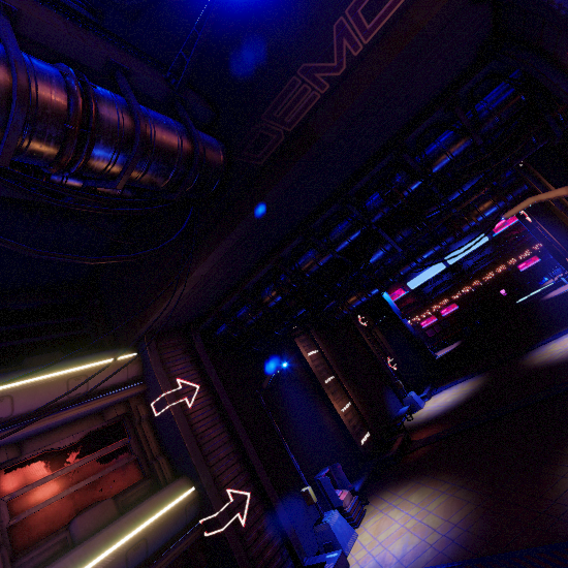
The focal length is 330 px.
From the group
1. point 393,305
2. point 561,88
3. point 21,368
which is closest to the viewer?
point 561,88

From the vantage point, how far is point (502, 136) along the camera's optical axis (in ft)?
31.4

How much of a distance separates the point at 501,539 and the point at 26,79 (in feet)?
42.4

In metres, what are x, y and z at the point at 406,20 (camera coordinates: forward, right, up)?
(6.02, 2.20, 4.79)

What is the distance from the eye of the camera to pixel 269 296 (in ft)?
41.9

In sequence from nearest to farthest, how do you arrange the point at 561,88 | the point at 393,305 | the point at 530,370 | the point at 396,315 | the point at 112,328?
the point at 561,88 → the point at 112,328 → the point at 530,370 → the point at 396,315 → the point at 393,305

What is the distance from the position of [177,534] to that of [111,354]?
5.67 m

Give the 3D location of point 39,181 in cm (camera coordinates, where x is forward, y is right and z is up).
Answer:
(581, -452, 190)

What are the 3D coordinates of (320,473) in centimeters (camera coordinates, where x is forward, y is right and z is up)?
(1314, 138, -736)

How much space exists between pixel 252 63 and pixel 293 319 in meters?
8.70

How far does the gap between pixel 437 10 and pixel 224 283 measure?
8.65m

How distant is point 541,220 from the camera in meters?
19.4

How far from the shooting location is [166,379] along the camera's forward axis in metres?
11.2

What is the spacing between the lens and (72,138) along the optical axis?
17.5 ft

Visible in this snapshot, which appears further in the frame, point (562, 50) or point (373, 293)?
point (373, 293)

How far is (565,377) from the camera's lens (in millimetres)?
14475

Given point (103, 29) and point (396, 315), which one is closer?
point (103, 29)

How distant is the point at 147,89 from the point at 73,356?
28.5 feet

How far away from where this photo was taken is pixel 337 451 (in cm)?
1595

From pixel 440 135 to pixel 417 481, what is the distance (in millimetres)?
12210

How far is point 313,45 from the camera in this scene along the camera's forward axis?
23.6 feet

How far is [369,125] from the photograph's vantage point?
25.4 feet

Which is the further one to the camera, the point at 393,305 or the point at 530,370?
the point at 393,305
